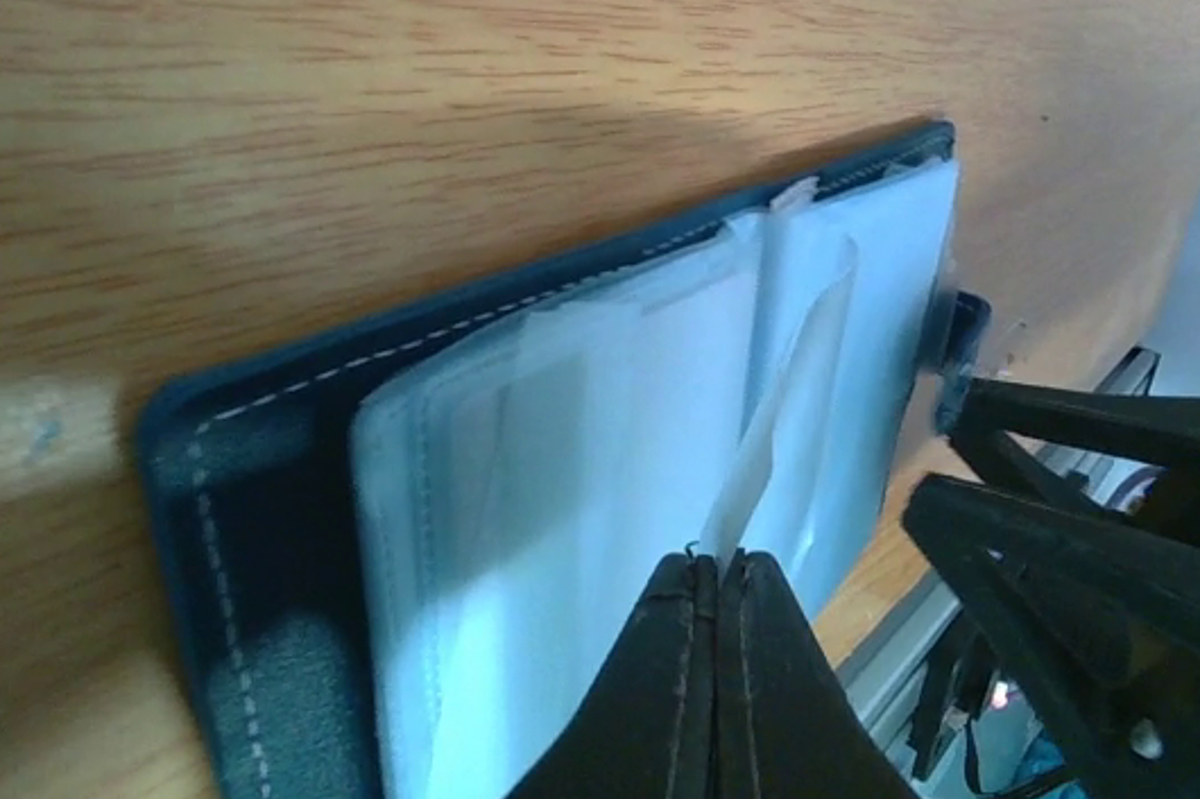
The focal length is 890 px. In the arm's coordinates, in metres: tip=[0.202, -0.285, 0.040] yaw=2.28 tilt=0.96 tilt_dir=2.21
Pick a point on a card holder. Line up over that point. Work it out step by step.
Card holder: pixel (247, 440)
Where the gripper would land: (549, 506)
Gap right in the image ≈ -0.029 m
Gap up in the image ≈ 0.028 m
Image right, in the arm's axes = (cos(yaw), sin(yaw)) = (cos(2.28), sin(2.28)) = (-0.651, 0.759)
Image up, in the arm's axes = (-sin(yaw), cos(yaw)) = (-0.759, -0.651)
Move = gap right × image right + gap up × image up = -0.029 × (-0.651, 0.759) + 0.028 × (-0.759, -0.651) = (-0.002, -0.040) m
New position = tip + move = (0.202, -0.285) + (-0.002, -0.040) = (0.200, -0.325) m
Length of the move = √((-0.002)² + (-0.040)²) = 0.040 m
Already lined up (within 0.02 m)? 0.040 ≥ 0.02, so no
